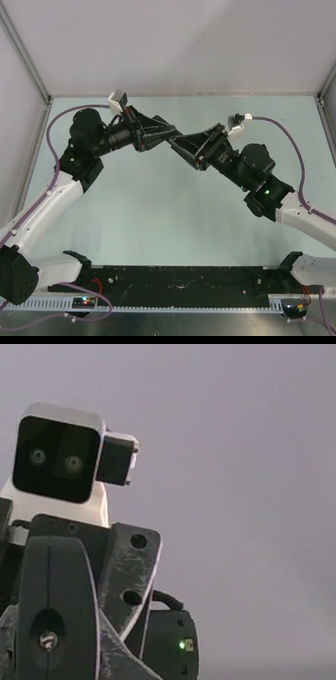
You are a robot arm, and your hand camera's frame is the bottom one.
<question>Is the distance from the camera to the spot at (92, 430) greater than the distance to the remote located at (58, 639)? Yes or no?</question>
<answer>Yes.</answer>
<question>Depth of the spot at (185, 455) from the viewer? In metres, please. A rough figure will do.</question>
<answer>The spot at (185, 455) sits about 0.79 metres away.</answer>
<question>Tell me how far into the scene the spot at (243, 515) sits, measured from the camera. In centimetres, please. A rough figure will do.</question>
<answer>I'd estimate 84 centimetres.</answer>
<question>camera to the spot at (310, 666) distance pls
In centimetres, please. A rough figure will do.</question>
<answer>I'd say 94 centimetres.</answer>
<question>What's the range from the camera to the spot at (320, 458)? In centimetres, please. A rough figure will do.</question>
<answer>It's 83 centimetres away.</answer>
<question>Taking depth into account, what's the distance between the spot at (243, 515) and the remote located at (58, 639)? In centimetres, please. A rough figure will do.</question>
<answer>~76 centimetres</answer>
